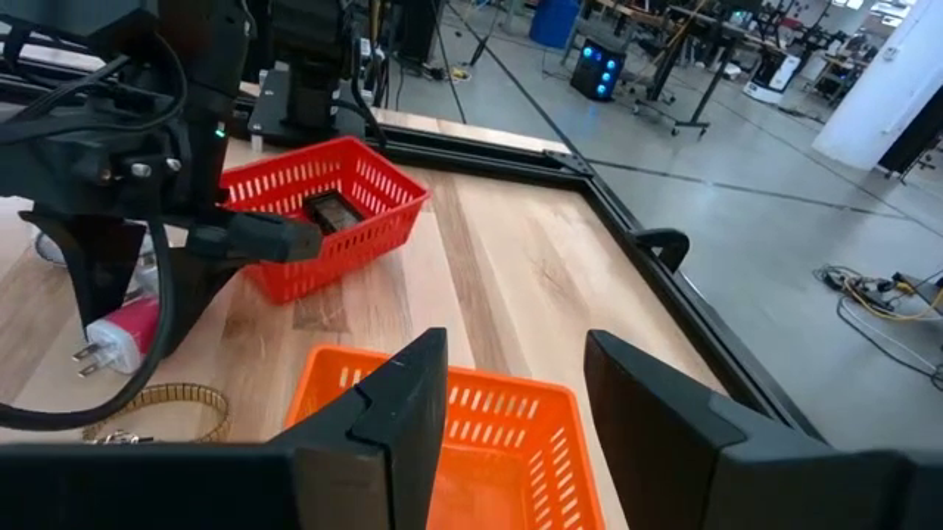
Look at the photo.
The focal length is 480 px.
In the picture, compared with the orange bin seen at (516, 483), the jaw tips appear higher.
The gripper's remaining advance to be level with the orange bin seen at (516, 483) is 12.7 cm.
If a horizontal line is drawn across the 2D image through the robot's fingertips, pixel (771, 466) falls below it.
